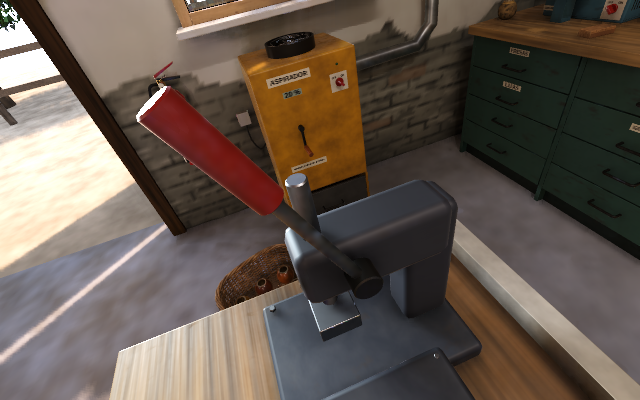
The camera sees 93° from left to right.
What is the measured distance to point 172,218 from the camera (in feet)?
6.707

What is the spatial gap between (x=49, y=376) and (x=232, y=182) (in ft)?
6.571

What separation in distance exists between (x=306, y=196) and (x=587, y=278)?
66.04 inches

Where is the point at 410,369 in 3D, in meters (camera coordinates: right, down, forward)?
(0.102, 0.191, 0.341)

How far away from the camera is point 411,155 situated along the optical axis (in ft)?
7.769

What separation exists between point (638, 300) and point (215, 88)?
2.224 m

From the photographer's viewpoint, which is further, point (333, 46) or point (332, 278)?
point (333, 46)

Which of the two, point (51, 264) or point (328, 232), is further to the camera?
point (51, 264)

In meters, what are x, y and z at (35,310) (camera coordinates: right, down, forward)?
(-1.716, 0.666, 1.828)

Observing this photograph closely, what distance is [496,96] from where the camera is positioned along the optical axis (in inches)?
70.41

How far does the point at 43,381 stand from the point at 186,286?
0.737 metres

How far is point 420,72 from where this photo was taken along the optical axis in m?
2.054

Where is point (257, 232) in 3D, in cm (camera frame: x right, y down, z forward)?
(-41.4, 21.5, 200.6)

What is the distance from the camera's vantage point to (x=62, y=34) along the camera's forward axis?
1.367 meters

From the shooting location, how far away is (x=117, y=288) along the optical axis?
1845mm

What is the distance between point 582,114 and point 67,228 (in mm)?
3459

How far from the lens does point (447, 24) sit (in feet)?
6.311

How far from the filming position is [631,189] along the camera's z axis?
128.8 cm

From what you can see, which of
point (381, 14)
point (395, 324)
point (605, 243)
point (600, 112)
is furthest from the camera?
point (381, 14)

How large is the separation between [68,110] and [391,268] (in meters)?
6.858

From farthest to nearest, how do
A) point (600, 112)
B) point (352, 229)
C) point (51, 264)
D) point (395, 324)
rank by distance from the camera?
1. point (51, 264)
2. point (600, 112)
3. point (395, 324)
4. point (352, 229)

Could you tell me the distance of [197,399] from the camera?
46.1 cm
